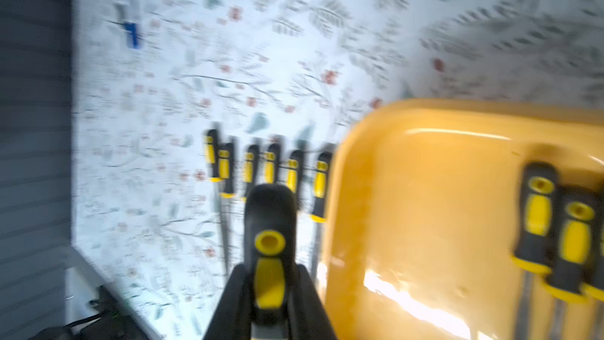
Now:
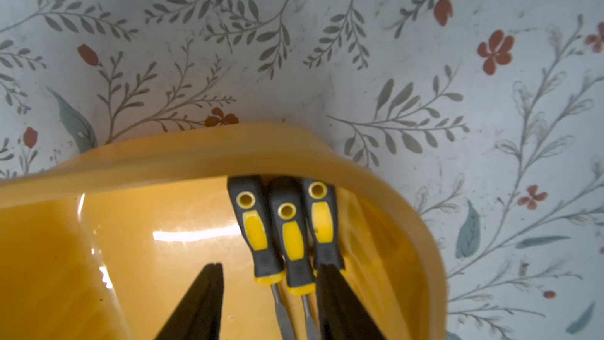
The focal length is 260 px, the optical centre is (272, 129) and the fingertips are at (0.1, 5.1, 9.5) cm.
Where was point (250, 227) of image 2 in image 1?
[534, 210]
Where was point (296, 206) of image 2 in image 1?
[595, 211]
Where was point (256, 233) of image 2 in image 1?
[537, 217]
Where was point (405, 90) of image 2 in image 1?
out of view
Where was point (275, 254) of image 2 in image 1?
[547, 245]
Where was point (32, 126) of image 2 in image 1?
[381, 97]
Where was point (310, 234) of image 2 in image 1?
[595, 247]
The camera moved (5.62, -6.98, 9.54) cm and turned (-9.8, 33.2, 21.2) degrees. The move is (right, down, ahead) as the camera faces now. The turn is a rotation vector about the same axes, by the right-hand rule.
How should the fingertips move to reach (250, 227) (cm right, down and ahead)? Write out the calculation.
Same point in image 1: (534, 210)
Lens distortion: small
Without the rotation = (534, 210) rotated by (9.8, -33.2, -21.2) degrees = (329, 100)
Shift in y = 100 - 227 = -127 px
Pixels from centre = 100 - 129 = -29 px
Depth = (focal length * move down - pixels from centre * move ahead) / shift = (260 * (-6.98) - (-29) * 9.54) / (-127) = (-1814.8 - (-276.66)) / (-127) = -1538.14 / (-127) = 12.1 cm
Right of the camera ~ -1.0 cm
Down from the camera ~ 4.2 cm
From the fingertips = (right, down, depth) - fingertips = (-1.0, 4.2, 12.1) - (0.1, 5.1, 9.5) = (-1.1, -0.9, 2.6) cm
Between the fingers? no
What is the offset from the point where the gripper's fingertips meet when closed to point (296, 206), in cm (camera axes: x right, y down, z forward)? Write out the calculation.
Same point in image 1: (595, 211)
Lens distortion: small
Without the rotation = (595, 211) rotated by (9.8, -33.2, -21.2) degrees = (355, 87)
Shift in y = 87 - 206 = -119 px
Pixels from centre = 87 - 129 = -42 px
Depth = (focal length * move down - pixels from centre * move ahead) / shift = (260 * (-6.98) - (-42) * 9.54) / (-119) = (-1814.8 - (-400.68)) / (-119) = -1414.12 / (-119) = 11.9 cm
Right of the camera ~ 1.1 cm
Down from the camera ~ 3.3 cm
From the fingertips = (right, down, depth) - fingertips = (1.1, 3.3, 11.9) - (0.1, 5.1, 9.5) = (1.0, -1.8, 2.4) cm
Between the fingers? no
